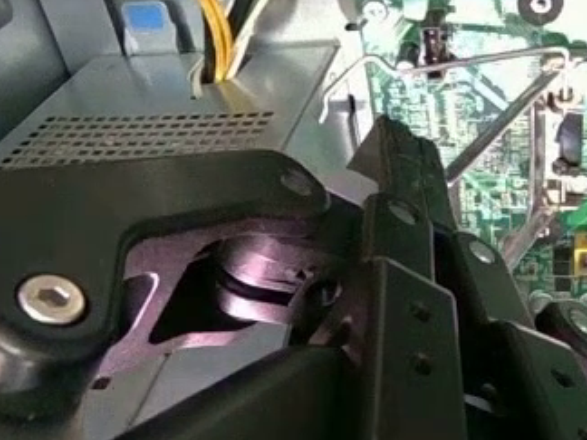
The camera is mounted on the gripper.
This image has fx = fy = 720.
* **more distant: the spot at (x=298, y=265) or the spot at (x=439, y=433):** spot at (x=298, y=265)
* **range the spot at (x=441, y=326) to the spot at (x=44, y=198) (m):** 0.05
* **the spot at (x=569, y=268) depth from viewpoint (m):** 0.23
